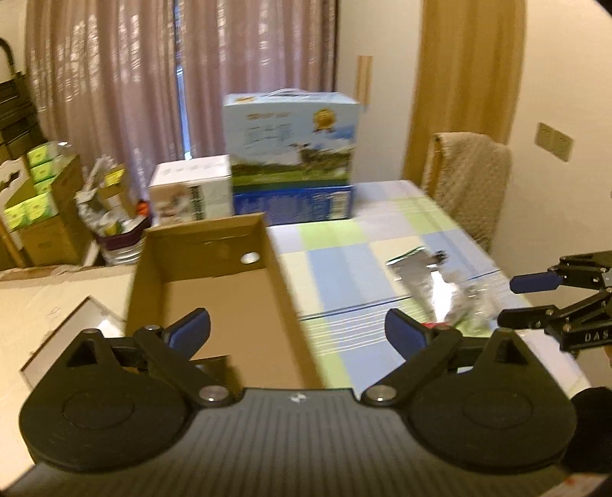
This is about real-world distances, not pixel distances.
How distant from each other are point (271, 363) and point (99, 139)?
1.68 m

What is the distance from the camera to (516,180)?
0.90 metres

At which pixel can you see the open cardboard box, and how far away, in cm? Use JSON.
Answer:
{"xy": [214, 268], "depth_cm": 52.6}

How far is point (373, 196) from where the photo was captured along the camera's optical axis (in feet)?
2.68

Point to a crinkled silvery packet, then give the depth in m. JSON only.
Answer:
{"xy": [428, 283], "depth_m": 0.499}

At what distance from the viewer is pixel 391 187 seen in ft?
2.86

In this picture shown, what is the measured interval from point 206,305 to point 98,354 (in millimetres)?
436

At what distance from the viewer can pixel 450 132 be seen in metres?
0.84

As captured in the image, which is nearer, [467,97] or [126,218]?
[467,97]

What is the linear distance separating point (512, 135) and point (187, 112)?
1.59 metres

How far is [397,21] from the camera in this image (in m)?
0.72

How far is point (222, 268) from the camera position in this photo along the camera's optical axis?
0.53 metres

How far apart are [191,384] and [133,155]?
1780mm

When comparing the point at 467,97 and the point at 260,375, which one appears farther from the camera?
the point at 467,97

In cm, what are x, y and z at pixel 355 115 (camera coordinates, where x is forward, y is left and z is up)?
(56.1, -12.1, 27.2)

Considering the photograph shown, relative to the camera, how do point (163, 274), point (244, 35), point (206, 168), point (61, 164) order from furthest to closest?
point (244, 35)
point (61, 164)
point (206, 168)
point (163, 274)

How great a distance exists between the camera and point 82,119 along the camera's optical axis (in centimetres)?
120.9

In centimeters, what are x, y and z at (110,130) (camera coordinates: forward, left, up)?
(131.1, 111.8, 65.9)

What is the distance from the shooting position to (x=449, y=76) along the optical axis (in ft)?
2.35
